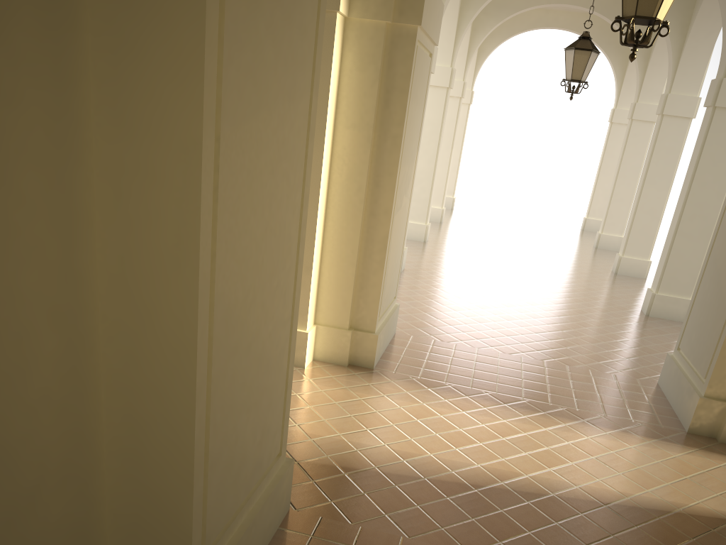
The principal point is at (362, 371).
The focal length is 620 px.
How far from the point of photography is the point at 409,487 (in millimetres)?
5021

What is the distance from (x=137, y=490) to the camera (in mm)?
2916

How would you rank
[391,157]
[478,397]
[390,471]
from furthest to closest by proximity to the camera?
[478,397] → [391,157] → [390,471]

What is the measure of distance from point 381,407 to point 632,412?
117 inches

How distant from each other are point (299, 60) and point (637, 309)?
405 inches

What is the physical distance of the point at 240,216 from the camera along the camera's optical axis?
2747 mm

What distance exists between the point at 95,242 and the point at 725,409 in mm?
6426

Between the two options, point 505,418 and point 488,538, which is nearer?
point 488,538

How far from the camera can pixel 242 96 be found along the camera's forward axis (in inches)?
99.3

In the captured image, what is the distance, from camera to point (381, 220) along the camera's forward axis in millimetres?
6715

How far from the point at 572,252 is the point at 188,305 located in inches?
634

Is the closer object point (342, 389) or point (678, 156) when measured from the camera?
point (342, 389)

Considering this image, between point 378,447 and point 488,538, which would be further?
point 378,447

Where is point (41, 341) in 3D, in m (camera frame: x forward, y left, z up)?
(2.31, 1.20, 0.11)

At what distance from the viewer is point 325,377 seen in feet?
22.6

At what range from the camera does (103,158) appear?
7.81 feet

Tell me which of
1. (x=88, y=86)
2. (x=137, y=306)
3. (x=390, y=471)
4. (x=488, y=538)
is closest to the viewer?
(x=88, y=86)

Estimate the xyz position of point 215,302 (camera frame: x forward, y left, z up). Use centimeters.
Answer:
(266, 63, 30)

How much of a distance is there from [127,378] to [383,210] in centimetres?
451

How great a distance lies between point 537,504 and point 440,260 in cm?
938

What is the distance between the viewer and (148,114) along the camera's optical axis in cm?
229

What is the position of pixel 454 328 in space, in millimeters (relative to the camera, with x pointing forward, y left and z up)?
(9160, -1355, 630)

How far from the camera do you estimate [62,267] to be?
234 centimetres
